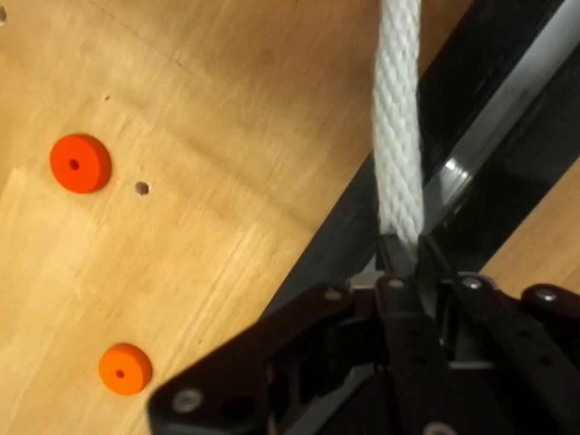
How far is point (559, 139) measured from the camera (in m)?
0.164

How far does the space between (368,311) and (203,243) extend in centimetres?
18.3

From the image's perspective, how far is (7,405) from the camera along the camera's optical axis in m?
0.380

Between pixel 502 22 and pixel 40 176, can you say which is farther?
pixel 40 176

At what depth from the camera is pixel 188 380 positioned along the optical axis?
0.090m

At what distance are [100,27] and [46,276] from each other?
176mm

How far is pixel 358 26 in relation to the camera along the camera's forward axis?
0.741 feet

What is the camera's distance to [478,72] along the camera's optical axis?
0.166 m

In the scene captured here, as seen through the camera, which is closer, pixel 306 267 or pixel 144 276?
pixel 306 267

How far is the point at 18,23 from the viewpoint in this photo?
11.21 inches

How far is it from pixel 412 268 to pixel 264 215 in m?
0.137

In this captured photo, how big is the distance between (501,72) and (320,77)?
100 mm

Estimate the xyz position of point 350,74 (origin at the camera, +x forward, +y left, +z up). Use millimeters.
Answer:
(233, -32, 76)

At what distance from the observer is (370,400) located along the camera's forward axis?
3.35 inches

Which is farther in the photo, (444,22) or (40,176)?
(40,176)

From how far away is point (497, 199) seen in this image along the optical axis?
0.580 feet

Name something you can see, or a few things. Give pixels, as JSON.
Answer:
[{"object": "rope", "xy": [399, 121]}]

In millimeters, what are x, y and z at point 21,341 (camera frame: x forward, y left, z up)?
(357, 203, -95)
